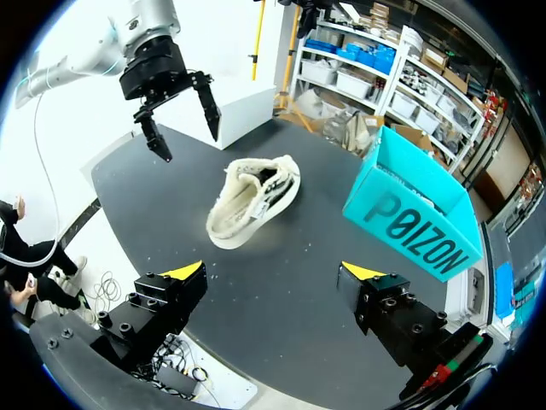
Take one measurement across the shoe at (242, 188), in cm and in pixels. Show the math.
True size ≈ 13.0 cm
Endpoints: (226, 169), (269, 220)
Size in the image = √((269 - 226)² + (220 - 169)²) = 67 px
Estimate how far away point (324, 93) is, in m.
2.082
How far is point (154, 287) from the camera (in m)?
0.059
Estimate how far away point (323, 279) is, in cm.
30.6
